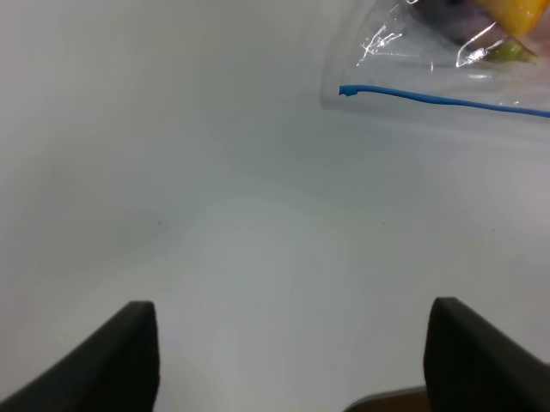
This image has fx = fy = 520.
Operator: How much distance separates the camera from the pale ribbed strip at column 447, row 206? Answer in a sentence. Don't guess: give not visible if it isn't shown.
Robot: not visible
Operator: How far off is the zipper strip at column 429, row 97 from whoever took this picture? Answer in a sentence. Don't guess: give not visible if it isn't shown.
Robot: Along the camera's viewing axis, the zipper strip at column 429, row 97 is 52.8 cm out.
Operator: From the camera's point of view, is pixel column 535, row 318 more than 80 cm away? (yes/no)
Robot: No.
